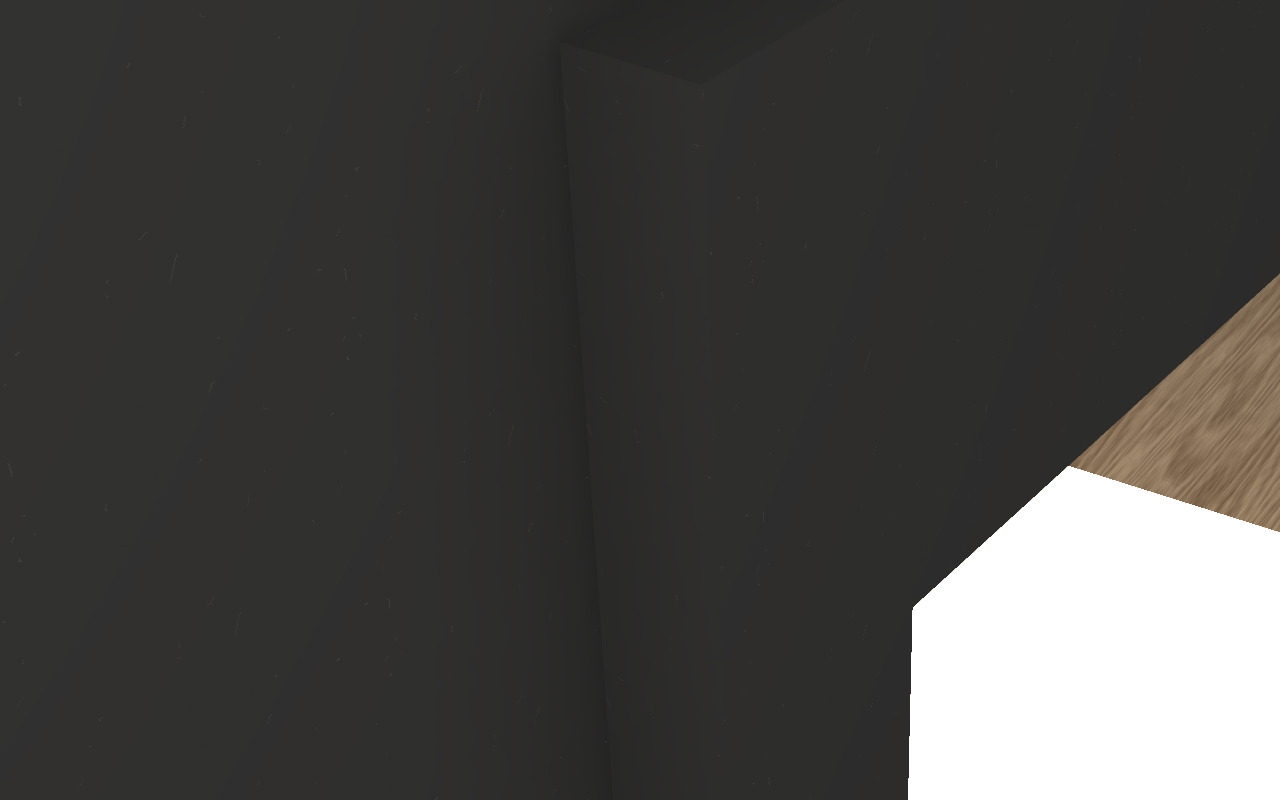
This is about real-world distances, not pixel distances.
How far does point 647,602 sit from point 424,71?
0.103 metres

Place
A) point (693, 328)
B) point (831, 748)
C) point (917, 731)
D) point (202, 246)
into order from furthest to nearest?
point (917, 731) → point (831, 748) → point (693, 328) → point (202, 246)

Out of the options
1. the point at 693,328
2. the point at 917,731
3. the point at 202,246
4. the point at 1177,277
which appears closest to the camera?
the point at 202,246

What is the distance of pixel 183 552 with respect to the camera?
11.74 inches

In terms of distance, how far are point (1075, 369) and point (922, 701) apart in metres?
0.156

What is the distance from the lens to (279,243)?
294mm

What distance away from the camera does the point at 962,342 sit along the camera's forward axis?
0.453 metres

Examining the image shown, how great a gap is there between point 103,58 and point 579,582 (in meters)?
0.140

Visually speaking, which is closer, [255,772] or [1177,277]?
[255,772]

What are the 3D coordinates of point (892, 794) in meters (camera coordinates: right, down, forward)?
(0.047, 0.073, 0.431)

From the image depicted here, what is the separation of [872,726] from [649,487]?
0.277ft

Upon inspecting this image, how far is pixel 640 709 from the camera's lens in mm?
383

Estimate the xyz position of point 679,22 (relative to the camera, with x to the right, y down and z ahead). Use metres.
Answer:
(0.006, -0.053, 0.326)

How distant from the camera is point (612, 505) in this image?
36.3cm

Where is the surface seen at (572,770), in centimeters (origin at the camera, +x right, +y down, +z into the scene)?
(-1.1, 6.2, 39.0)

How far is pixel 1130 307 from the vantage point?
51.2cm

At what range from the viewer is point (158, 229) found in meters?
0.277

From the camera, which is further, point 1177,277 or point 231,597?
point 1177,277

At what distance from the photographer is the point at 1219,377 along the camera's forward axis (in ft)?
7.268

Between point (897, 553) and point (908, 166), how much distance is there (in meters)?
0.075

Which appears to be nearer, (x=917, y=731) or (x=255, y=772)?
(x=255, y=772)

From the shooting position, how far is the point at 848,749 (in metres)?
0.410

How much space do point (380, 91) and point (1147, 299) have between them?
0.264 metres
